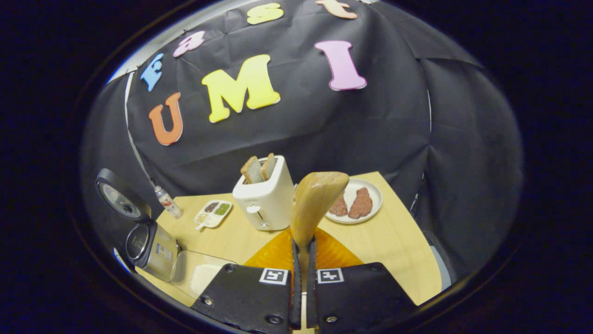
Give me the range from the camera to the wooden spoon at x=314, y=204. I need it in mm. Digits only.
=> 89
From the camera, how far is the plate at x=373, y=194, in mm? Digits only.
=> 430
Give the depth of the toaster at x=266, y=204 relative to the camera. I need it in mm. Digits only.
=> 353
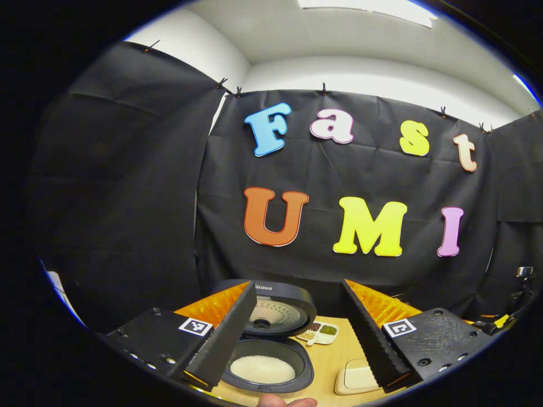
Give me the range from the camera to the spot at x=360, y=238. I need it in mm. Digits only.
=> 705
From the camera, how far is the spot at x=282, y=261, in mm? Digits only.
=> 789
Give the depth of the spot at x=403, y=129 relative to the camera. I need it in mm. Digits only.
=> 655
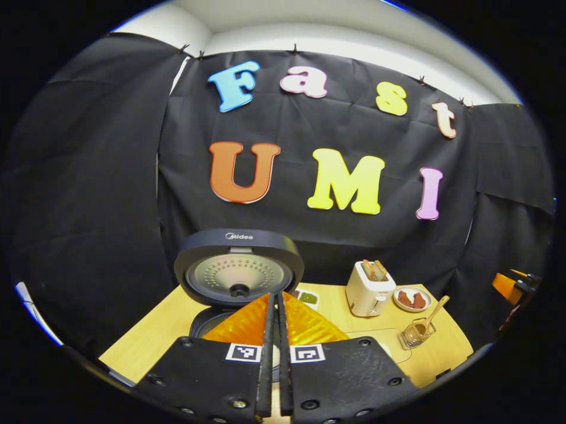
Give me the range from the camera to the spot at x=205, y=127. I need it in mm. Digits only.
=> 717
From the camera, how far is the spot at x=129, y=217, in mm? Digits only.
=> 596
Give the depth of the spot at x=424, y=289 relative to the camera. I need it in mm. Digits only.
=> 615
